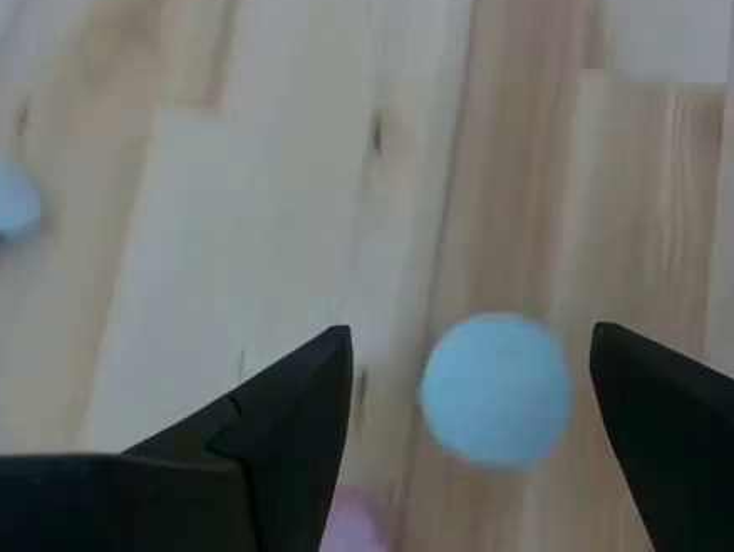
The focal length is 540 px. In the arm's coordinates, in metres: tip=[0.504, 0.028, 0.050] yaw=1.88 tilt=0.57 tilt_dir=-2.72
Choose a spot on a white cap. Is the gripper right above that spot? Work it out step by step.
White cap: pixel (491, 388)
Going straight down, the gripper lands at: (471, 350)
Offset right in the image ≈ 0.003 m
Offset up in the image ≈ -0.007 m
Image right, in the arm's axes = (cos(yaw), sin(yaw)) = (cos(1.88), sin(1.88)) = (-0.304, 0.953)
Image up, in the arm's axes = (-sin(yaw), cos(yaw)) = (-0.953, -0.304)
Move = offset right × image right + offset up × image up = 0.003 × (-0.304, 0.953) + (-0.007) × (-0.953, -0.304) = (0.006, 0.005) m
New position = tip + move = (0.504, 0.028) + (0.006, 0.005) = (0.510, 0.033) m
Length of the move = √(0.006² + 0.005²) = 0.008 m
Lined up (within 0.02 m)? 0.008 < 0.02, so yes
